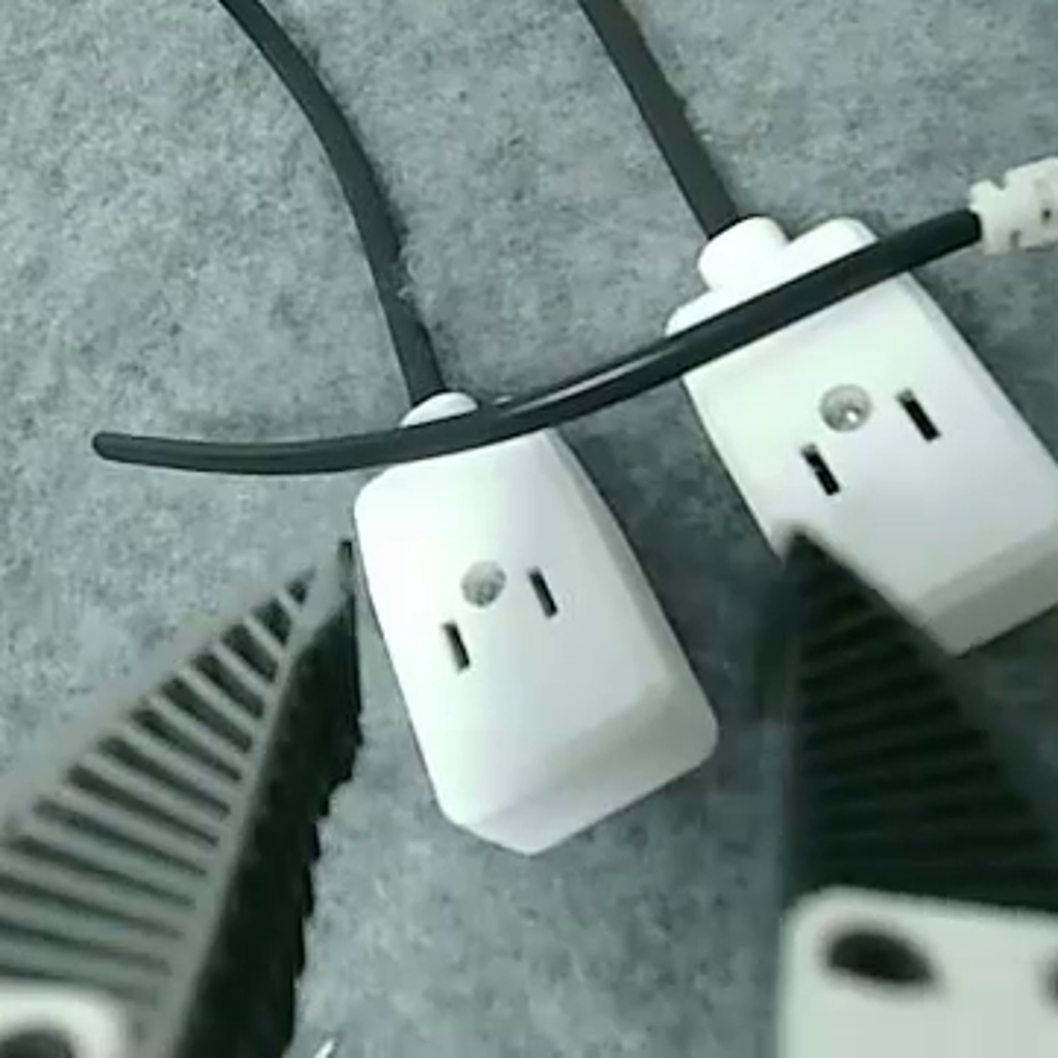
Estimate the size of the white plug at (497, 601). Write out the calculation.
Actual size: about 4.8 cm
Opposite edges: (427, 460), (605, 817)
Apparent size = sqrt((605 - 427)^2 + (817 - 460)^2) = 399 px
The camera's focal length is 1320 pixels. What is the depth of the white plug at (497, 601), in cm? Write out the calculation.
Depth = focal length * actual size / apparent size = 1320 * 4.8 / 399 = 15.9 cm
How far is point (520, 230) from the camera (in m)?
0.20
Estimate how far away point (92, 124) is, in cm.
24.4
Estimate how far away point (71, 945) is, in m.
0.08
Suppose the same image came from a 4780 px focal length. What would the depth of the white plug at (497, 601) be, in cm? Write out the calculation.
Depth = focal length * actual size / apparent size = 4780 * 4.8 / 399 = 57.5 cm
